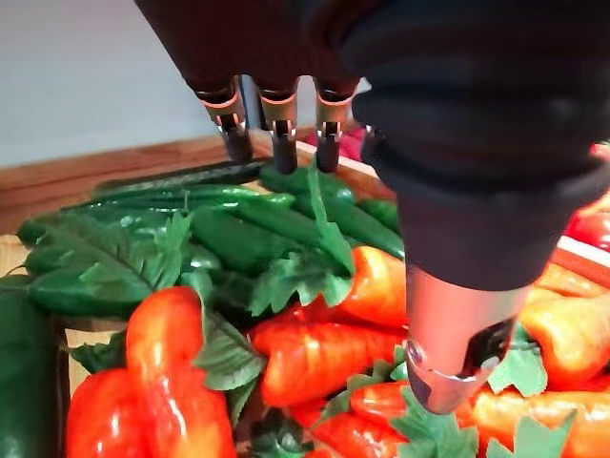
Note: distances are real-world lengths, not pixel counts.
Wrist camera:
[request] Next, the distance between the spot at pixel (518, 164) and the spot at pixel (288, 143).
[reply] Roughly 131 millimeters.
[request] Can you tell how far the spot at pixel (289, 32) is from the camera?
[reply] Roughly 66 millimeters.
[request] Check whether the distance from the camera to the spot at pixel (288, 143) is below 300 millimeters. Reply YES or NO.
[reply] YES.
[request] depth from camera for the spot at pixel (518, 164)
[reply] Roughly 47 millimeters.
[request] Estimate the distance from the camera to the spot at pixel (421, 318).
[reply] Roughly 64 millimeters.
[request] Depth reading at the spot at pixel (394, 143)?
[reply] Roughly 56 millimeters.
